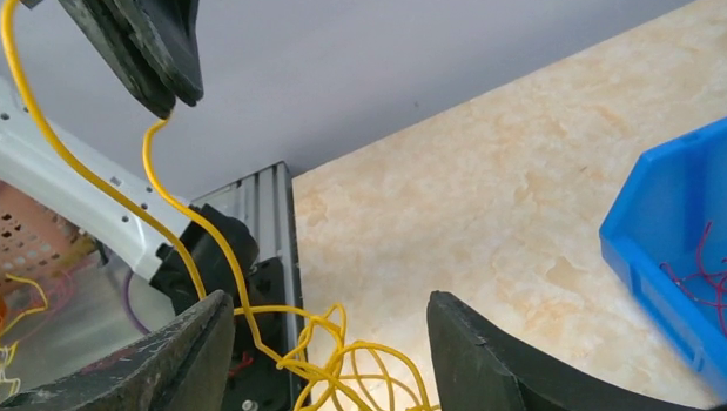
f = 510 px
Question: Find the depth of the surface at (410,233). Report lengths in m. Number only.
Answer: 0.547

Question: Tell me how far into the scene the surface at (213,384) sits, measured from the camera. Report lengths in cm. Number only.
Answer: 11.9

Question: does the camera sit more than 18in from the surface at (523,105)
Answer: yes

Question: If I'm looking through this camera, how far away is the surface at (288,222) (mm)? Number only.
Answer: 643

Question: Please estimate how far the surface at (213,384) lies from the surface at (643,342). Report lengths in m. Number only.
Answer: 0.351

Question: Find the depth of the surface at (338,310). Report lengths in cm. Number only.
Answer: 50.2

